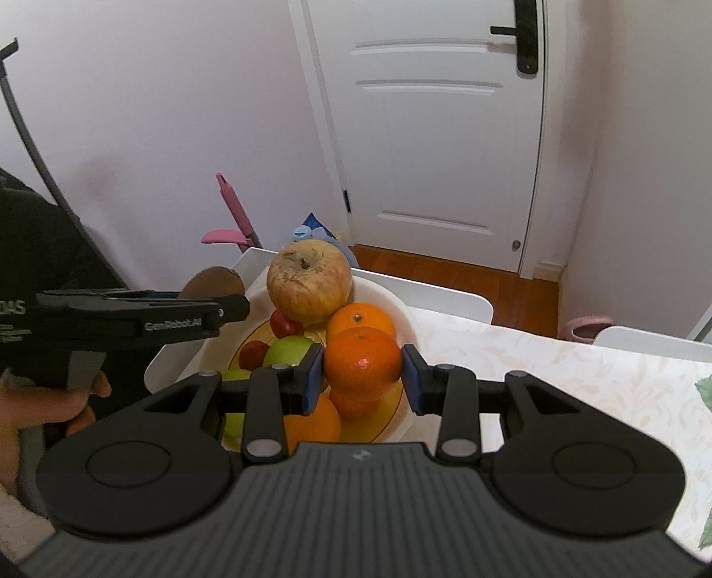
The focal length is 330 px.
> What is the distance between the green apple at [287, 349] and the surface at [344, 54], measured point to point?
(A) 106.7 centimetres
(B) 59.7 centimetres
A
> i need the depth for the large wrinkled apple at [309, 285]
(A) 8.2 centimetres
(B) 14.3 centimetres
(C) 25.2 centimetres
C
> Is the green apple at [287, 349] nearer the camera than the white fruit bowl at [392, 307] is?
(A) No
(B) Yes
B
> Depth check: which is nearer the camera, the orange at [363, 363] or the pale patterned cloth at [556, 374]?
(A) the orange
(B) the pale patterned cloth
A
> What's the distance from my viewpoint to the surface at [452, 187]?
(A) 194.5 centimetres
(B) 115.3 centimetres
B
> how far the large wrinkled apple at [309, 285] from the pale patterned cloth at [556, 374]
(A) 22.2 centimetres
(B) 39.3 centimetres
A
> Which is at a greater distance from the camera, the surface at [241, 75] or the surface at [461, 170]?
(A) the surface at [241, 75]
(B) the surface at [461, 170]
B
